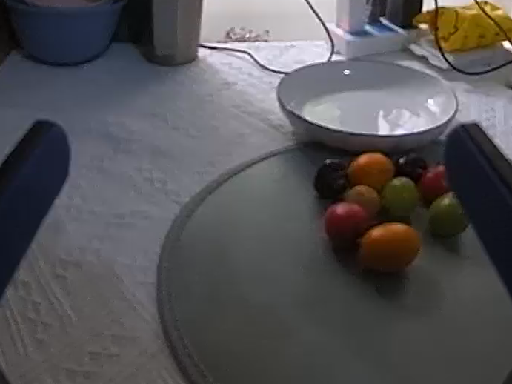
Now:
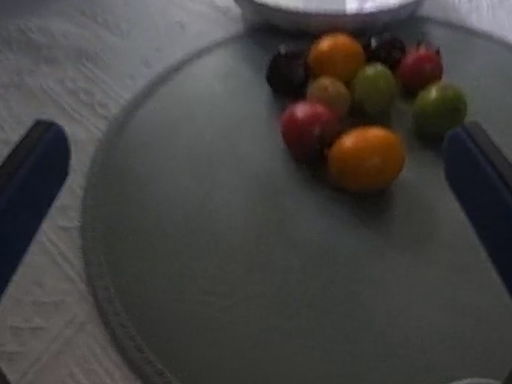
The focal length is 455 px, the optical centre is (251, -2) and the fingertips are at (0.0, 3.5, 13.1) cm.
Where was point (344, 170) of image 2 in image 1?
[371, 253]
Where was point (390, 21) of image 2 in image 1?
[417, 144]
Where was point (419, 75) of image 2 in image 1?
[436, 188]
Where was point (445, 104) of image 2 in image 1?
[455, 210]
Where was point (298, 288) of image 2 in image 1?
[331, 337]
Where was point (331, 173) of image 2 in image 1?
[361, 256]
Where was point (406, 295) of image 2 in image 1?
[414, 346]
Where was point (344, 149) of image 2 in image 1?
[373, 238]
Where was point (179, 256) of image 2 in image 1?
[238, 310]
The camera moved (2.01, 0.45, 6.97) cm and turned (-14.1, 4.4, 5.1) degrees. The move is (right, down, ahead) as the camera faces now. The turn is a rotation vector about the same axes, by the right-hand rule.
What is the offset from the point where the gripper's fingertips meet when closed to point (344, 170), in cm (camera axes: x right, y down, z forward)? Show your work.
Same point in image 1: (371, 253)
Lens distortion: too large to triangulate
Depth by eye ≈ 19.3 cm
Right of the camera ≈ 4.2 cm
Down from the camera ≈ 7.8 cm
Offset = (right, down, depth) - fingertips = (4.2, 7.8, 19.3) - (0.0, 3.5, 13.1) = (4.2, 4.3, 6.2) cm
Would closing now pinch that exact spot? no
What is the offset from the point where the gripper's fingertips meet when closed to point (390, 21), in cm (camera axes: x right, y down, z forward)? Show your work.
Same point in image 1: (417, 144)
Lens distortion: too large to triangulate
Depth by eye ≈ 30.4 cm
Right of the camera ≈ 9.6 cm
Down from the camera ≈ 1.6 cm
Offset = (right, down, depth) - fingertips = (9.6, 1.6, 30.4) - (0.0, 3.5, 13.1) = (9.6, -1.9, 17.3) cm
Would closing now pinch that exact spot? no
